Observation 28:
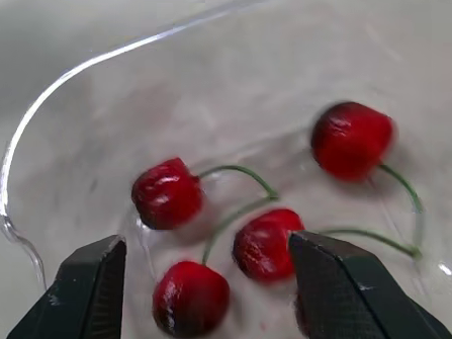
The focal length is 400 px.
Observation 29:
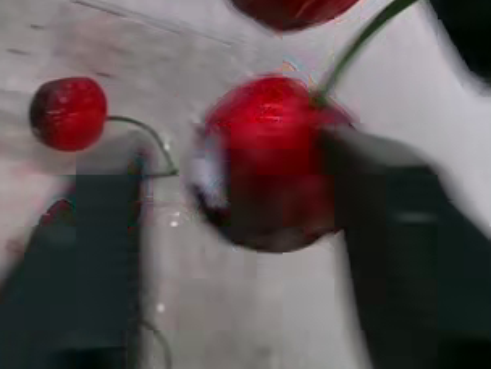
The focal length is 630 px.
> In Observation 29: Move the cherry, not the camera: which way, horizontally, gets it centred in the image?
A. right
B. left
A
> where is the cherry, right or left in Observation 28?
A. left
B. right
B
